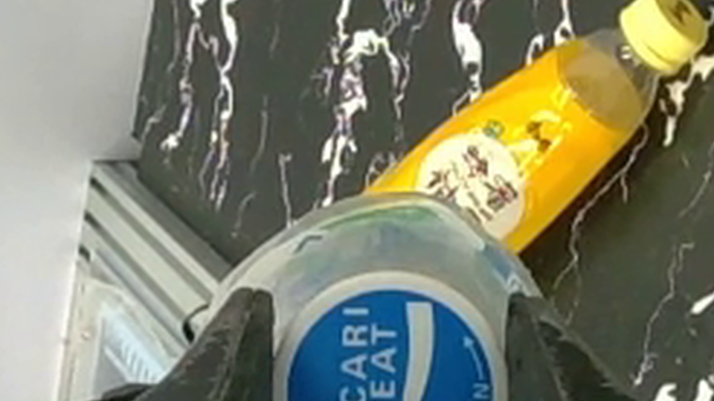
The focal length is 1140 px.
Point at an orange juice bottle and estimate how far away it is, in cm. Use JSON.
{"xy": [529, 146], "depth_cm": 45.1}
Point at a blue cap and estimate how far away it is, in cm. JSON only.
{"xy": [387, 364], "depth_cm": 12.8}
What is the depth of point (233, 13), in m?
0.718
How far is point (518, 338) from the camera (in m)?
0.123
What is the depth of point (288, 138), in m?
0.676
